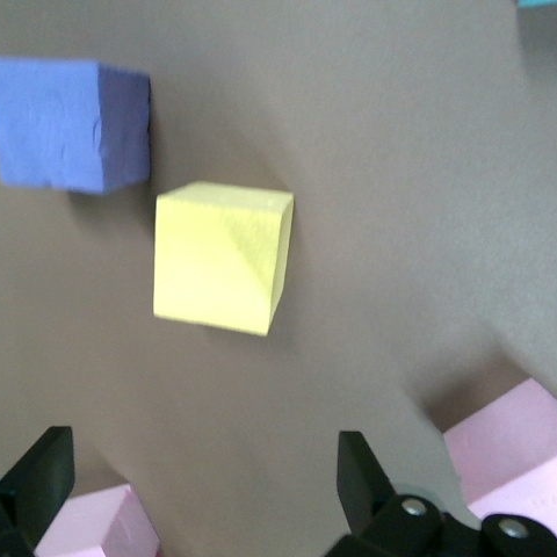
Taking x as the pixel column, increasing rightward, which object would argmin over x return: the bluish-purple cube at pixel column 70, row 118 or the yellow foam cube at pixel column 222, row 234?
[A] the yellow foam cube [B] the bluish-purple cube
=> [B] the bluish-purple cube
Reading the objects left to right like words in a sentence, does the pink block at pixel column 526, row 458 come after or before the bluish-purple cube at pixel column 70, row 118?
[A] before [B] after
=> [B] after
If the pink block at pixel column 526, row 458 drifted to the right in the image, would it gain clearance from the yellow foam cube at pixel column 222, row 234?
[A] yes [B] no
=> [A] yes
